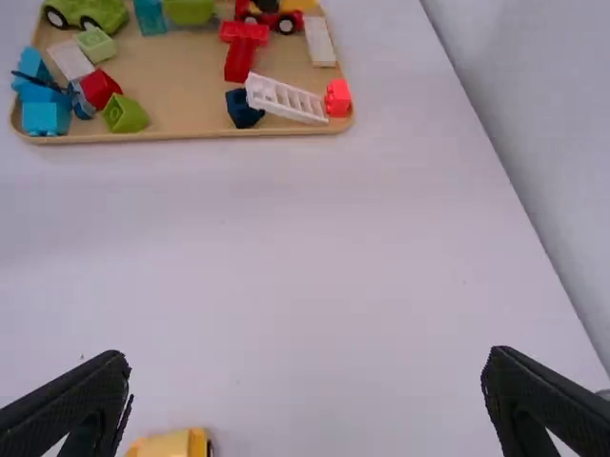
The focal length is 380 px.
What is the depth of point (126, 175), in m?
0.389
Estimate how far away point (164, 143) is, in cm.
41.5
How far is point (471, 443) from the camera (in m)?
0.305
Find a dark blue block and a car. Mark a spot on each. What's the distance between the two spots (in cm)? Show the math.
Dark blue block: pixel (244, 116), depth: about 41.7 cm
Car: pixel (107, 14), depth: about 47.3 cm
Difference in the image plane: about 23.8 cm
Depth difference = 47.3 - 41.7 = 5.6 cm
Straight-line distance = sqrt(difference in the image plane^2 + depth difference^2) = sqrt(23.8^2 + 5.6^2) = 24.4 cm
